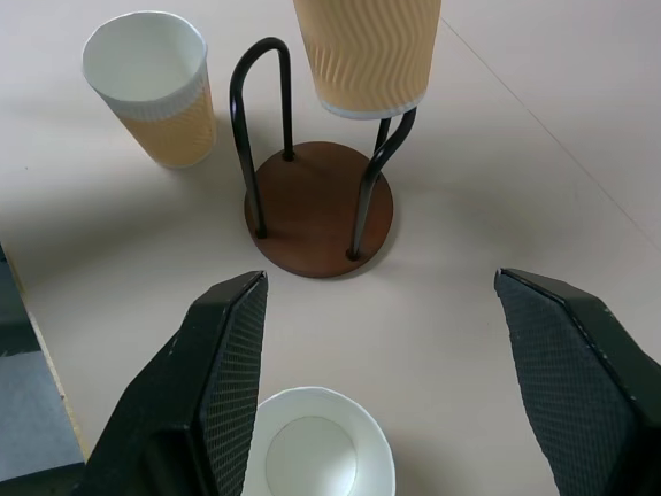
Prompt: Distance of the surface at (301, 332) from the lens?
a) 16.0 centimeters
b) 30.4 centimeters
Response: b

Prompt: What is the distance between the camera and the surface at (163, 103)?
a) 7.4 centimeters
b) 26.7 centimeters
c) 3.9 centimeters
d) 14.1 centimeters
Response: b

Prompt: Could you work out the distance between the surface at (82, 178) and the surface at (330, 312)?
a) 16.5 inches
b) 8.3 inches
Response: b

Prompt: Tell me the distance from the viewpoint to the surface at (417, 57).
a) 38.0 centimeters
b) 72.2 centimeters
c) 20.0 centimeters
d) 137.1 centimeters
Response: c

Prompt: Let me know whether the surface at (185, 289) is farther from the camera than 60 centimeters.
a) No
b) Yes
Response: a

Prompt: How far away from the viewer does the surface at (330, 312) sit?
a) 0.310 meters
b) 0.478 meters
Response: a

